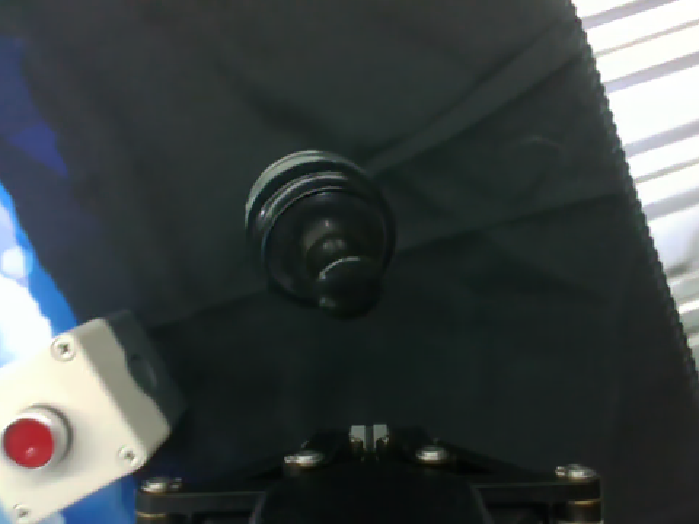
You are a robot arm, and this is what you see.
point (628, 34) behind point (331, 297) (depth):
5.0 in
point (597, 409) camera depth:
15.6 in
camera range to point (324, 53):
14.9 in
